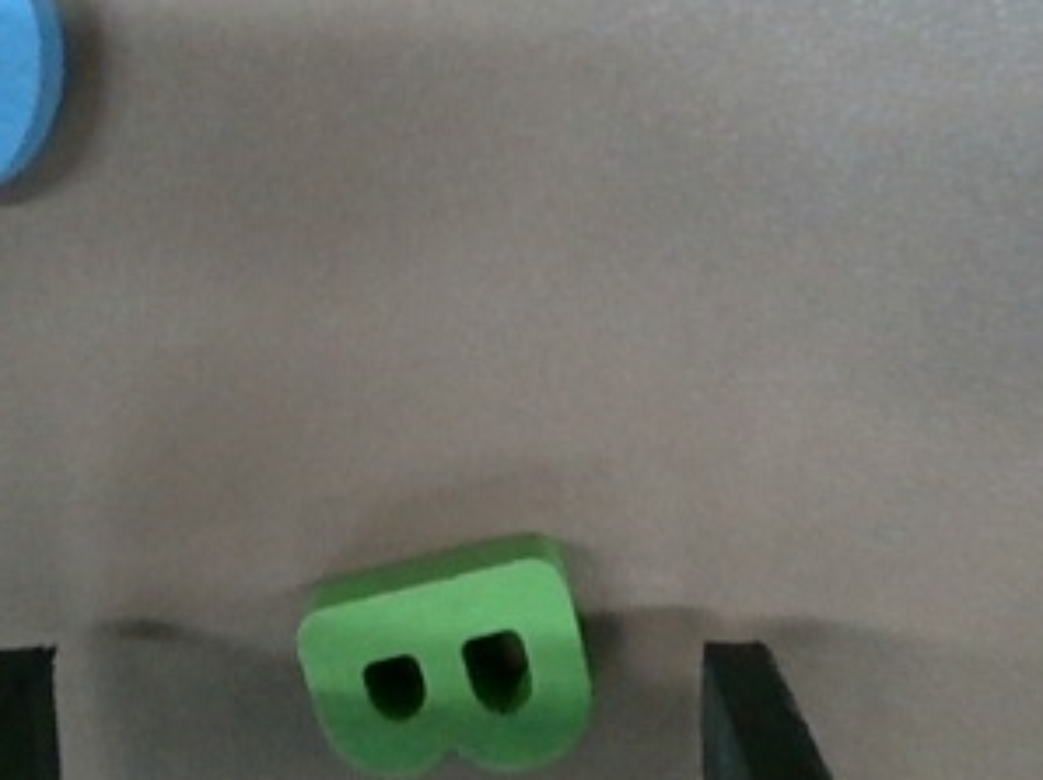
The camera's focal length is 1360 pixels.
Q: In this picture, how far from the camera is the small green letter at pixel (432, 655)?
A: 0.150m
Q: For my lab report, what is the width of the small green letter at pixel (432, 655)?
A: 0.030m
